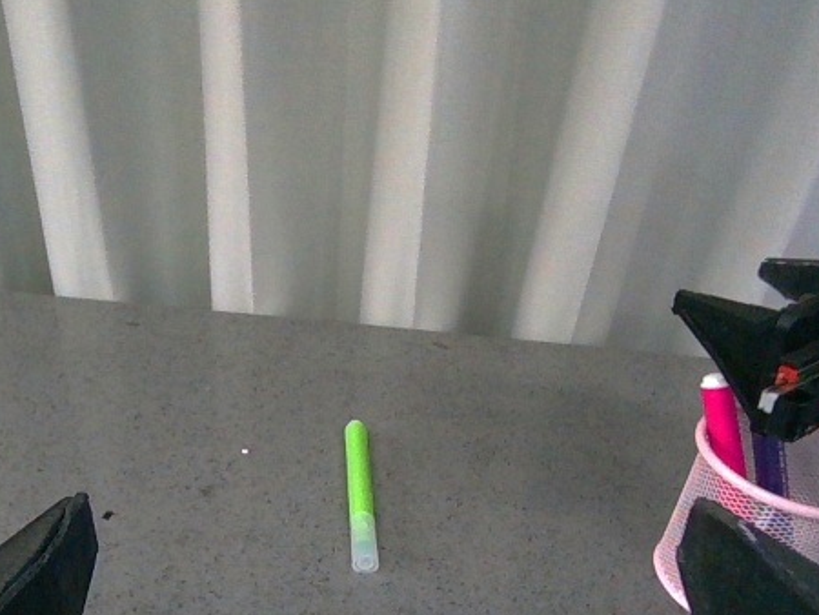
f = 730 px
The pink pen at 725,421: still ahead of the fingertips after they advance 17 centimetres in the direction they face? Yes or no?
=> yes
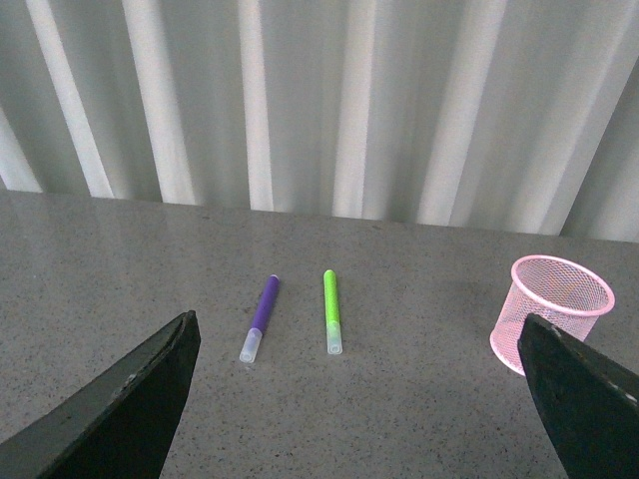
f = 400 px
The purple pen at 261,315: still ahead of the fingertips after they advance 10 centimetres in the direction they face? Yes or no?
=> yes
